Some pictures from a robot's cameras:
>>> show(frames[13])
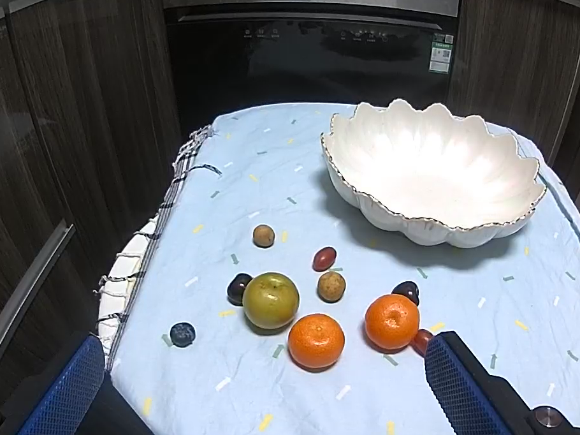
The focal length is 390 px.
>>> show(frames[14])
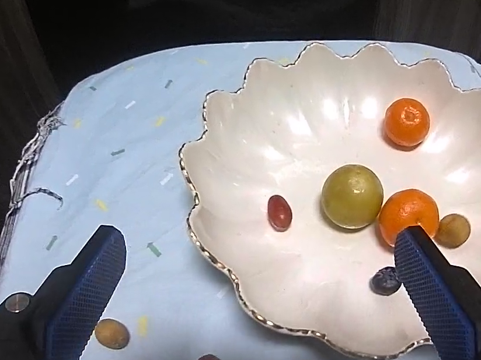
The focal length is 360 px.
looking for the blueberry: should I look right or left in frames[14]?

right

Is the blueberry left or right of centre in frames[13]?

left

